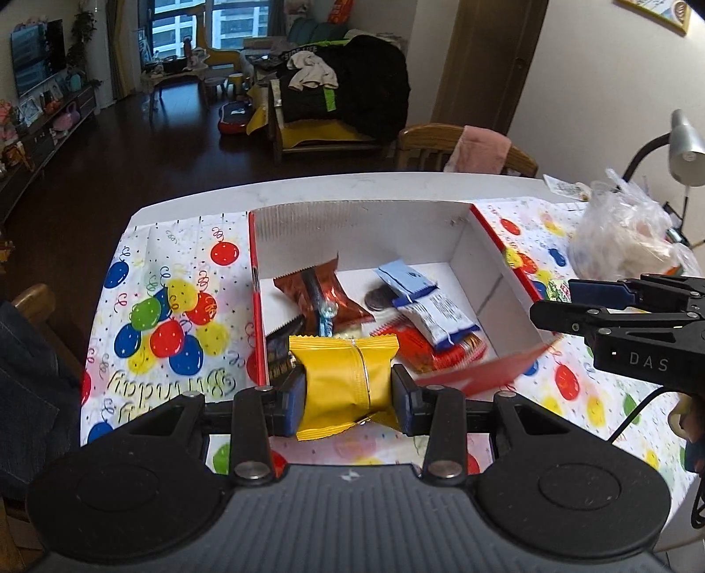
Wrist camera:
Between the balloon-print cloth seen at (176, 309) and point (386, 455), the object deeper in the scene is the balloon-print cloth seen at (176, 309).
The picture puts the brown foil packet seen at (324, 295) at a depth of 34.0 cm.
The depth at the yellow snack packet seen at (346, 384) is 14.0 cm.
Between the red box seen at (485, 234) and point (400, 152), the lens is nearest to the red box seen at (485, 234).
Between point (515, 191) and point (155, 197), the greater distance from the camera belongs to point (155, 197).
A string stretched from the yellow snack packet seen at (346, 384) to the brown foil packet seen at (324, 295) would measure 20.5 cm.
